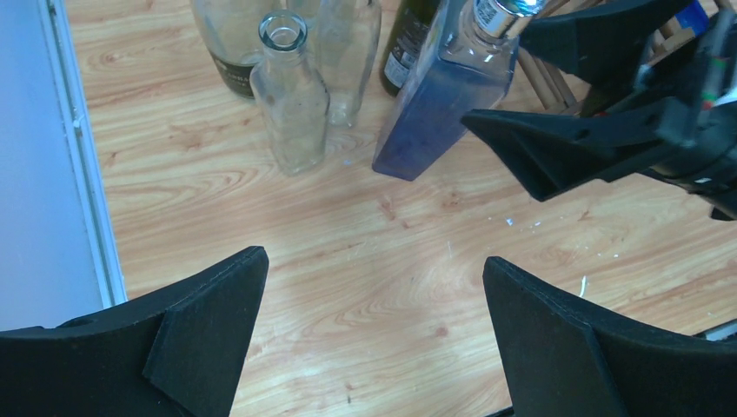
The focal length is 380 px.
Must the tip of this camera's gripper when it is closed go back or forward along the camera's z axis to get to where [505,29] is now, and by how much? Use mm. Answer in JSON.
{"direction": "forward", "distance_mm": 56}

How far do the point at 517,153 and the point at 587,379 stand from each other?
0.20m

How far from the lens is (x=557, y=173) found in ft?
0.78

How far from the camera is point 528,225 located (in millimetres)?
512

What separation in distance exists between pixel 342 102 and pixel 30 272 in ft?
1.16

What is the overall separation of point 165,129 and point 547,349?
492 millimetres

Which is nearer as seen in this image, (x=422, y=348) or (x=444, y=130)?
(x=444, y=130)

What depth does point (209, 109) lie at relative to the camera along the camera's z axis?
1.538 feet

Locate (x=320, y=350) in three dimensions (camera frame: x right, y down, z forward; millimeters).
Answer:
(-66, 166, 449)

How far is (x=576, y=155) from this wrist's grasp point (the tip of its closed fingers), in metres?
0.15

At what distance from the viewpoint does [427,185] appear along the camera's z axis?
0.50m

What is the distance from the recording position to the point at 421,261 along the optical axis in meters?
0.48

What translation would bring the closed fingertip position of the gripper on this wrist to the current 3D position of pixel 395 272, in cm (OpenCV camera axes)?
(2.6, 5.7, 32.6)

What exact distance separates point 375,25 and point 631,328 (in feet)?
0.99

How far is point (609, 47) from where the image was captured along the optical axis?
0.26 m

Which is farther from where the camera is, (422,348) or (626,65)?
(422,348)

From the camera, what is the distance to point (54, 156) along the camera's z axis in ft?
1.38

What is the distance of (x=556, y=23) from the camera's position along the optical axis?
258mm

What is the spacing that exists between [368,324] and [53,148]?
1.377ft

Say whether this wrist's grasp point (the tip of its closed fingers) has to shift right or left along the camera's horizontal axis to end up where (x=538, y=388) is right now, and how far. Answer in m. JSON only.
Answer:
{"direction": "right", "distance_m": 0.043}

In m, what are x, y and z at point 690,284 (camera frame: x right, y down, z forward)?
(0.457, 0.105, 0.537)

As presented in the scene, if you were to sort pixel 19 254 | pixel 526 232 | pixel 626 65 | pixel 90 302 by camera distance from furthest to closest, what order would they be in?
1. pixel 526 232
2. pixel 90 302
3. pixel 19 254
4. pixel 626 65

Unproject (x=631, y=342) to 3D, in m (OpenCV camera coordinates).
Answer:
(0.044, 0.022, 0.064)

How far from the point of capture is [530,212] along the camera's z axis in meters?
0.52

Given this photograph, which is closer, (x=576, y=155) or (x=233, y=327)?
(x=233, y=327)

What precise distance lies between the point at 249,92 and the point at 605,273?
0.53m

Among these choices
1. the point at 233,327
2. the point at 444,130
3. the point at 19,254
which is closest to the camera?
the point at 233,327
